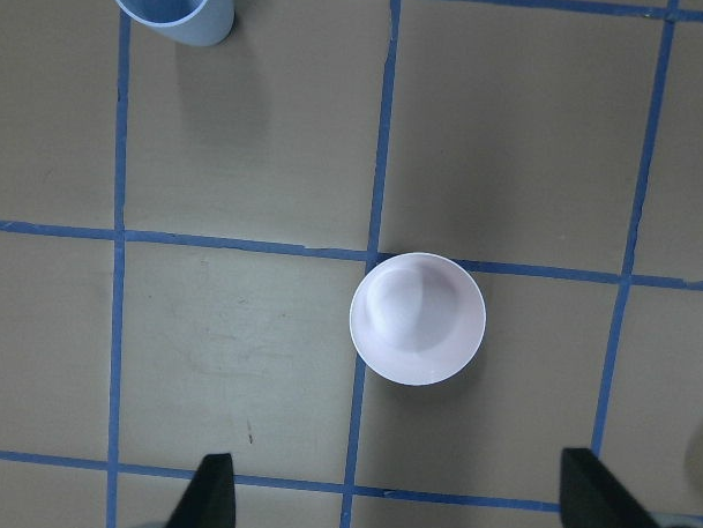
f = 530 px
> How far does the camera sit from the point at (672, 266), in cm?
50.2 cm
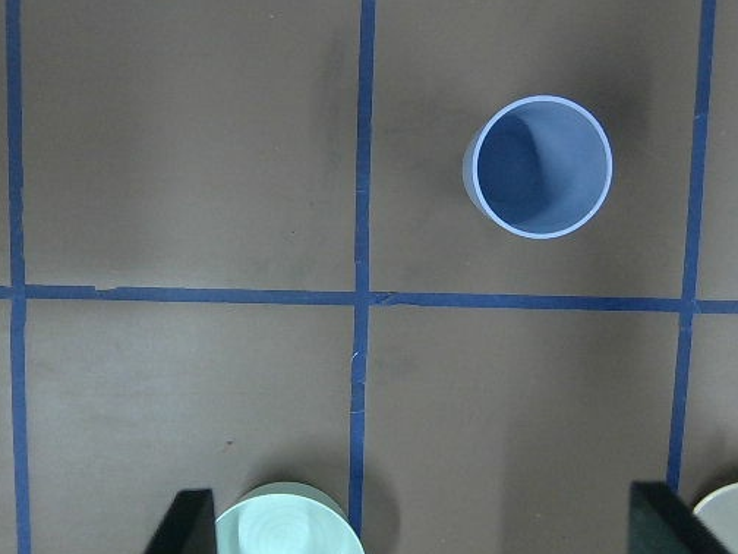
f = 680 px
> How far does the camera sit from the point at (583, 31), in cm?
46.4 cm
